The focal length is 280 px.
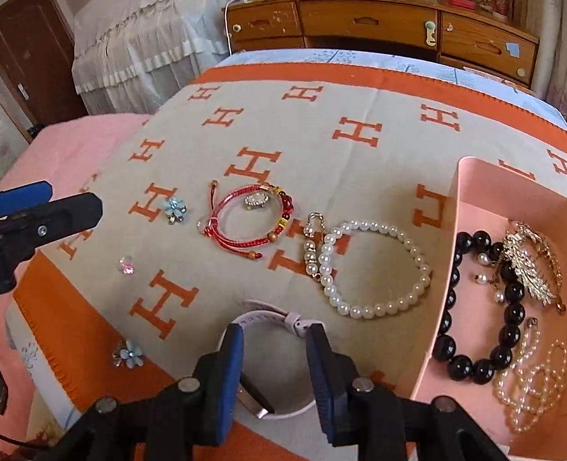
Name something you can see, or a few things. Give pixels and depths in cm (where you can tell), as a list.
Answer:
- white watch (269, 312): 16.3 cm
- pearl bracelet (374, 269)
- pearl clip (312, 246): 18.6 cm
- gold brooch (531, 264)
- black bead bracelet (479, 305)
- pearl chain (533, 383)

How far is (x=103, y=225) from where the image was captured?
0.26m

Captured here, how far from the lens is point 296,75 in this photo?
377 millimetres

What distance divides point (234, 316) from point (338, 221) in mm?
100

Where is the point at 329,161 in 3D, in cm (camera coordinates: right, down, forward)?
(4.1, -6.2, 24.3)

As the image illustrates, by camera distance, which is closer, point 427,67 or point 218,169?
point 218,169

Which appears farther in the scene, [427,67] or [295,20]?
[295,20]

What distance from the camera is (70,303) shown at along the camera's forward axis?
0.21 meters

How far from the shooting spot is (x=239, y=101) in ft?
1.16

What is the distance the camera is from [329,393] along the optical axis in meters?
0.07

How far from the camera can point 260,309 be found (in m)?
0.17

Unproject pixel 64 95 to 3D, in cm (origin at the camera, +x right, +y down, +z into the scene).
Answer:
(-227.3, -152.2, 200.9)

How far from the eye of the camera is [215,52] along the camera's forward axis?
108.2 centimetres

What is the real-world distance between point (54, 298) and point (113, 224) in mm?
106

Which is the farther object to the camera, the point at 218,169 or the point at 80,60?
the point at 80,60

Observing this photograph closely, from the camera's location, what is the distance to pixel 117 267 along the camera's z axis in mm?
219

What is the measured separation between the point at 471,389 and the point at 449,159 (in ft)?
0.64

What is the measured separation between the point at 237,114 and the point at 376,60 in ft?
0.85
